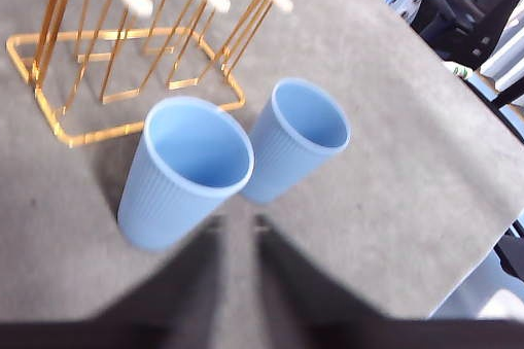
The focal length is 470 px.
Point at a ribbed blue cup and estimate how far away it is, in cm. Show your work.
Position in the image: (311, 130)
Edges: (262, 111), (307, 173)
Span in pixels = √((307 − 262)² + (173 − 111)²) = 77 px
Actual span ≈ 6.9 cm
Depth = focal length × actual span / span in pixels = 470 × 6.9 / 77 = 42.1 cm
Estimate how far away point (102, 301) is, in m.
0.339
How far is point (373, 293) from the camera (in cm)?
46.8
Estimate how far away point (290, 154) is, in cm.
40.7
